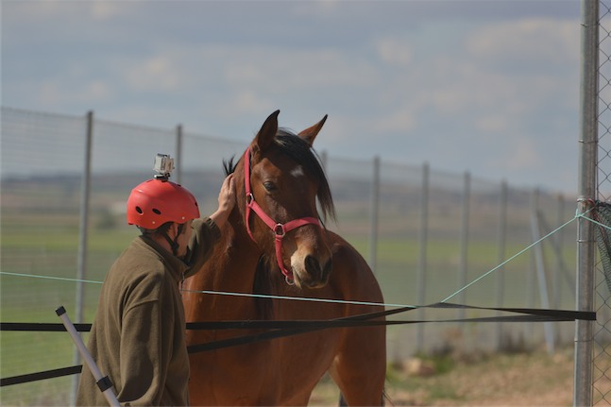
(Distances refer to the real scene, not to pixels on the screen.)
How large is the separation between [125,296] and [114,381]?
359mm

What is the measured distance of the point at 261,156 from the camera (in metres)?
9.05

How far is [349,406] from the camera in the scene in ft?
38.6

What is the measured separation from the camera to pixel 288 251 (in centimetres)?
855

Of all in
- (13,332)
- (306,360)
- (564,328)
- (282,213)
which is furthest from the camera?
(564,328)

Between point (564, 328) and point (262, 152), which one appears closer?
point (262, 152)

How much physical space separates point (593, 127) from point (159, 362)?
12.3 feet

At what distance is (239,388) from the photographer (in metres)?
8.77

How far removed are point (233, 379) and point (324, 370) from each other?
2.34 m

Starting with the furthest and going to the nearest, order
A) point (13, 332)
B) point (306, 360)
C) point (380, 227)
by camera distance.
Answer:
point (380, 227), point (13, 332), point (306, 360)

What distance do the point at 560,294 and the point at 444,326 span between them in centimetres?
618

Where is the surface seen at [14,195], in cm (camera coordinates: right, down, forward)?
(-270, -8, 1577)

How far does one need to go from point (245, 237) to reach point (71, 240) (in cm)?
817

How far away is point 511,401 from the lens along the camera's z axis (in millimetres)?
21266

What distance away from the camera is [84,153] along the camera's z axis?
653 inches

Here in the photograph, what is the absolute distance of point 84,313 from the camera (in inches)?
647

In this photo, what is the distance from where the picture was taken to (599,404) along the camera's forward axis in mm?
18562

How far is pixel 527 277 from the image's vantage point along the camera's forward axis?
110 feet

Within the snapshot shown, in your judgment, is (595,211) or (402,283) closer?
(595,211)

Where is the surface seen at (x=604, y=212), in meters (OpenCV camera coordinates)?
(1.56, 0.05, 8.83)

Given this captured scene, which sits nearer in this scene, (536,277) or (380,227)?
(380,227)

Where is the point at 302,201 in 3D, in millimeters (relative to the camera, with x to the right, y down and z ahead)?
(-14, -10, 8664)

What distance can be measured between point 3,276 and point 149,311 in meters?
10.2
